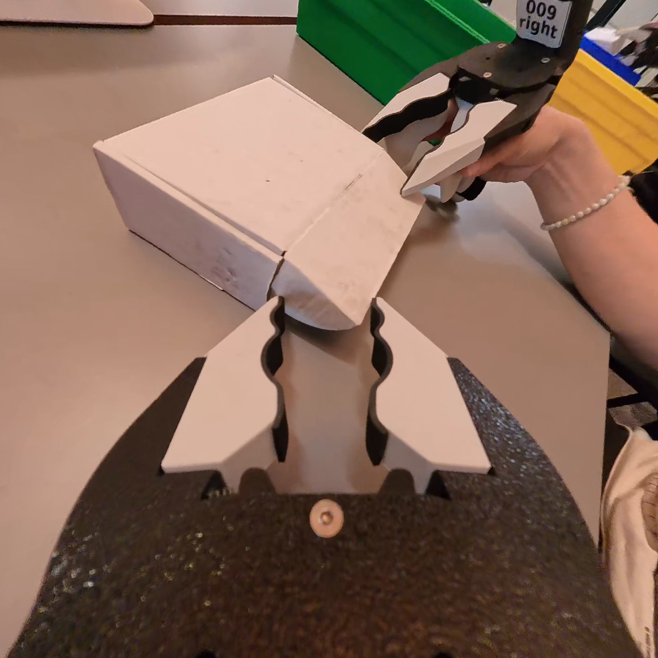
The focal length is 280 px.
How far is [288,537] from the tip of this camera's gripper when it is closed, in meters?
0.117

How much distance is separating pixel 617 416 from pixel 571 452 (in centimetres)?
143.7

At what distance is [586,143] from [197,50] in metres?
0.404

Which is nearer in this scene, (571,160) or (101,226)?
(101,226)

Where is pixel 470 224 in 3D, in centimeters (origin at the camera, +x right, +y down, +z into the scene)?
(16.0, -11.9, 31.3)

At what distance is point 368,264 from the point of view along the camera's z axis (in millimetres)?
162

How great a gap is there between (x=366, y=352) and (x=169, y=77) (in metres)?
0.316

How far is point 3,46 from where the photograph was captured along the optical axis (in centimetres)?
21.2

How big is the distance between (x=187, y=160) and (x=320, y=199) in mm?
71

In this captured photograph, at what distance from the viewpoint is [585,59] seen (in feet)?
2.036

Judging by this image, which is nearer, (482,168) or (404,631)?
(404,631)

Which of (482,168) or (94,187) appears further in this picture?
(482,168)

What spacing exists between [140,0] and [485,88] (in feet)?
1.257

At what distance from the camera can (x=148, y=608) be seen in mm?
40

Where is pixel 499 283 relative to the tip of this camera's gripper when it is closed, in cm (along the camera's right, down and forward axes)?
(17.2, -3.1, 12.5)

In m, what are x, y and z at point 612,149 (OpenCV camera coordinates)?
(0.598, -0.379, 0.582)

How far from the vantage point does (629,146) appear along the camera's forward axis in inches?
22.31

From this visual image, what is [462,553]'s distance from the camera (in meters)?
0.046

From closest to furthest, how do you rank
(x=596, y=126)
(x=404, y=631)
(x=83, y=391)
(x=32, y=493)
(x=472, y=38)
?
(x=404, y=631)
(x=32, y=493)
(x=83, y=391)
(x=472, y=38)
(x=596, y=126)

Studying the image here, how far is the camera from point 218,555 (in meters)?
0.045

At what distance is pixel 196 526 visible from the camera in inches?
1.92

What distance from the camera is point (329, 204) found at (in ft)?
0.533

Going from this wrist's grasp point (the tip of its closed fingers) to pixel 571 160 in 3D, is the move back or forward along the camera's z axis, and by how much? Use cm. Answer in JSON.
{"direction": "forward", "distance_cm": 11.2}

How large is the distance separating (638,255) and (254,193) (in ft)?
1.180

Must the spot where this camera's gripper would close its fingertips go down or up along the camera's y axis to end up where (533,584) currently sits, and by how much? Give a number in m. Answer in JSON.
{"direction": "down", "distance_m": 0.054}

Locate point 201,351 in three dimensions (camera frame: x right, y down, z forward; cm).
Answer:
(-7.2, 1.2, 15.6)

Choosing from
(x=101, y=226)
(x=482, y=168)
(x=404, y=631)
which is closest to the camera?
(x=404, y=631)
